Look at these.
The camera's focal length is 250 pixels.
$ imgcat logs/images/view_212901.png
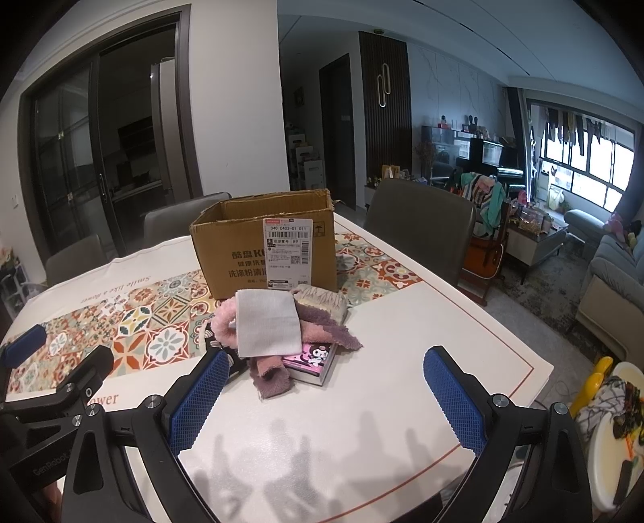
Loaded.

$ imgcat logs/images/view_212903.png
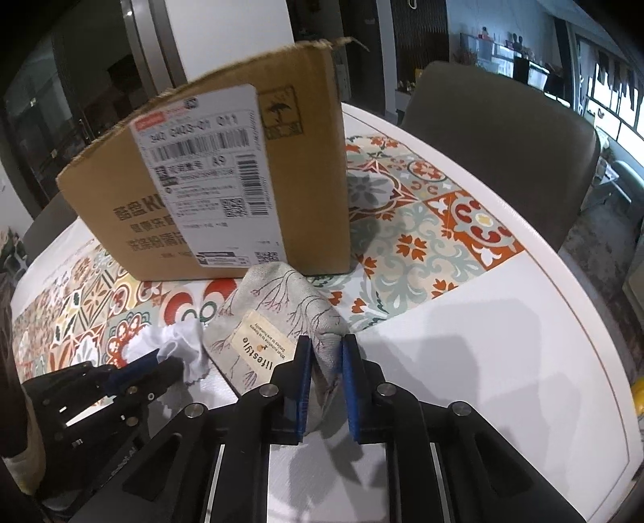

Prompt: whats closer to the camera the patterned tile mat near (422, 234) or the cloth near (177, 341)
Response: cloth

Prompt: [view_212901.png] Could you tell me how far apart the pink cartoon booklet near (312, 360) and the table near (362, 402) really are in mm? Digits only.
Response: 76

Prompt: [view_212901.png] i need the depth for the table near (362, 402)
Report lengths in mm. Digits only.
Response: 252

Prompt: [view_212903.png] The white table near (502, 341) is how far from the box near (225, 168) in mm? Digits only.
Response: 199

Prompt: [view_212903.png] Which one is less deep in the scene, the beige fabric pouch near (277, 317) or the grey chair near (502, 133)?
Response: beige fabric pouch

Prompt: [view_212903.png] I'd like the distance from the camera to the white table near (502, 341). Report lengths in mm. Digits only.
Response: 134

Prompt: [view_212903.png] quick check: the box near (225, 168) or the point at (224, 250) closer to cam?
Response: box near (225, 168)

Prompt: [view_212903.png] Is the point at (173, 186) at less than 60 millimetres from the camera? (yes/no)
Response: No.

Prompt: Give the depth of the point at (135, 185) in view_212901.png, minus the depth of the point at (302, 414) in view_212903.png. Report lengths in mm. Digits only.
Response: 2564

